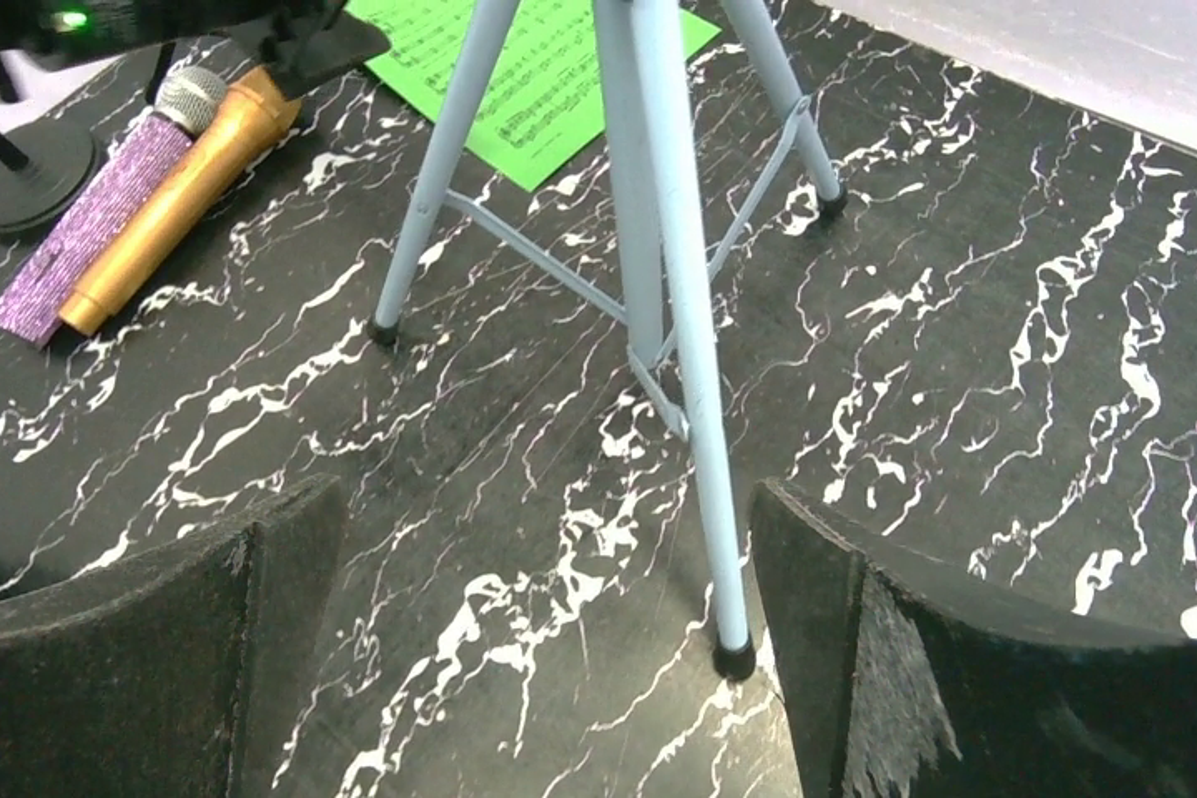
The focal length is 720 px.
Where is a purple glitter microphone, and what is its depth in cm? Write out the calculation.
Position in the image: (162, 137)
Endpoints: (13, 333), (207, 71)
Apparent size = sqrt((207 - 13)^2 + (333 - 71)^2) = 326 px
Physical size: about 23.1 cm
Distance from the camera = focal length * physical size / apparent size = 720 * 23.1 / 326 = 51.0 cm
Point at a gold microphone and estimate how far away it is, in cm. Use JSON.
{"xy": [255, 117], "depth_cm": 51.8}
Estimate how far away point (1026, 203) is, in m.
0.459
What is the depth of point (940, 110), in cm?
49.9
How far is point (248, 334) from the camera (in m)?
0.480
